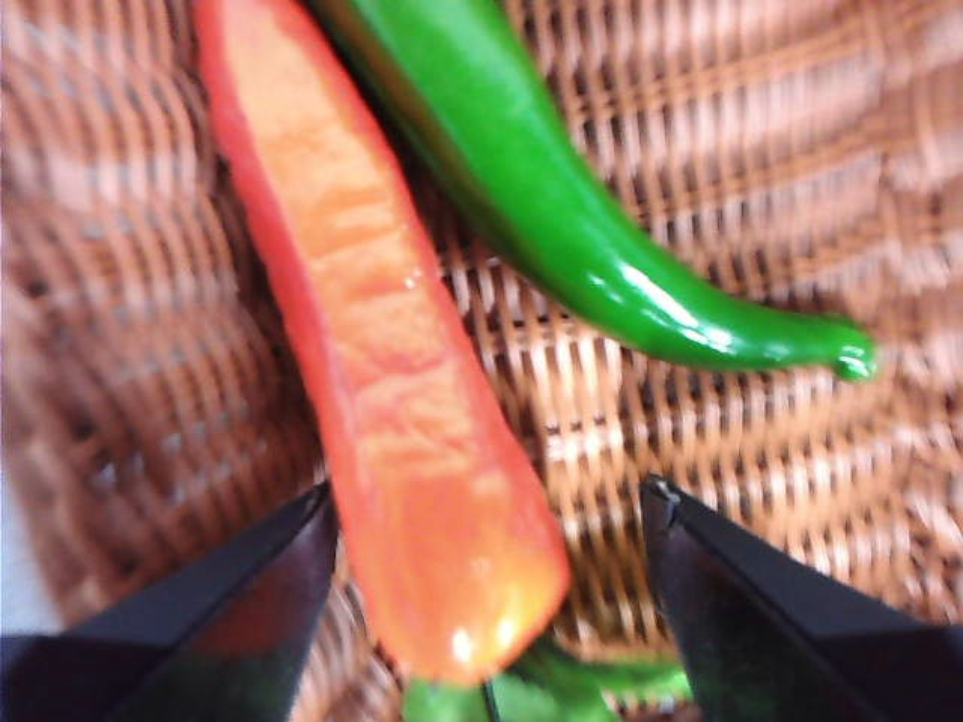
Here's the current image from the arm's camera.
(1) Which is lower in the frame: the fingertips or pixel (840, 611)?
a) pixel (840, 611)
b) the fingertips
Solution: a)
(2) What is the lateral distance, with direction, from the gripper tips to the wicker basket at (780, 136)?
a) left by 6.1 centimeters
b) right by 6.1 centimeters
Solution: b)
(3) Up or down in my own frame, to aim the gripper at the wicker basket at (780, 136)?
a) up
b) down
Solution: a)
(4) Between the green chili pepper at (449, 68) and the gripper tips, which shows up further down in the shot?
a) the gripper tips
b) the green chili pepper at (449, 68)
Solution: a)
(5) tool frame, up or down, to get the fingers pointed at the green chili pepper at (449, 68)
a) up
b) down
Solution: a)
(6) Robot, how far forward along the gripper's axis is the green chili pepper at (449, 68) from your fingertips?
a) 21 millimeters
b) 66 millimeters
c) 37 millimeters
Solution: a)
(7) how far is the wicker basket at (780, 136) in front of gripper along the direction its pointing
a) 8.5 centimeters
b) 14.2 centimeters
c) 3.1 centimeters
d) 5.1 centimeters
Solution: d)
